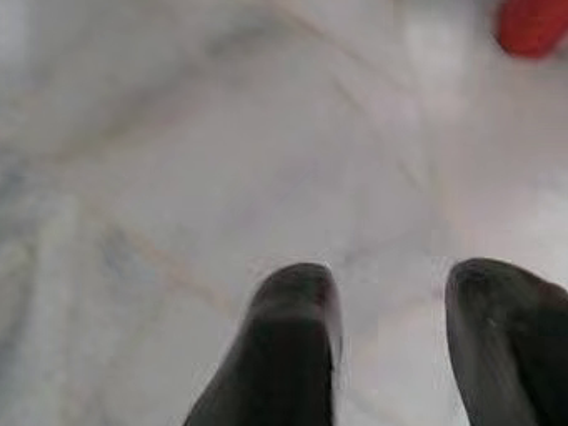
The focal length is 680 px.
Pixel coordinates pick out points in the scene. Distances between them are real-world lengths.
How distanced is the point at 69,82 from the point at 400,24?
0.391 metres

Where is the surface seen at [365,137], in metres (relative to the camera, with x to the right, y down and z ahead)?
(0.089, -0.082, 0.746)

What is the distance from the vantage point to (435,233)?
71.4 cm

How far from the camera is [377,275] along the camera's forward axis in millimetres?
699

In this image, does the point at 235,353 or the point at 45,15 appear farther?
the point at 45,15

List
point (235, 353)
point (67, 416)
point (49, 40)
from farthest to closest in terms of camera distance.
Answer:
point (49, 40)
point (67, 416)
point (235, 353)

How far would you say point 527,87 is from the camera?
2.567ft

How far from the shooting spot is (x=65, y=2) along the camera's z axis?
0.853 m

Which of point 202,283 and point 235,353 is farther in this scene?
point 202,283

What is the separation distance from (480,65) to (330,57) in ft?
0.571

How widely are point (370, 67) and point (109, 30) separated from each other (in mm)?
316

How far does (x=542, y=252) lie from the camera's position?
0.718 m

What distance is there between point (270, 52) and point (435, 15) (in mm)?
200

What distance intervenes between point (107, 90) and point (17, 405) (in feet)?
1.172

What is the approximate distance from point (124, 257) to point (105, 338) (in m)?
0.085

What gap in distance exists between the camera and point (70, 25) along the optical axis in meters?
0.842

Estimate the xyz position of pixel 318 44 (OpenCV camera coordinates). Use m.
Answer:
(0.041, -0.194, 0.795)

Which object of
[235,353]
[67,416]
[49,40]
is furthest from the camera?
[49,40]

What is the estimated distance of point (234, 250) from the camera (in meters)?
0.710

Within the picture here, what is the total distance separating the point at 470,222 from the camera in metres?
0.721

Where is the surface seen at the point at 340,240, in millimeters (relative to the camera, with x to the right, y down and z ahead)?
(59, 30, 709)

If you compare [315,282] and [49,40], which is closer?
[315,282]

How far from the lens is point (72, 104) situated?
795mm
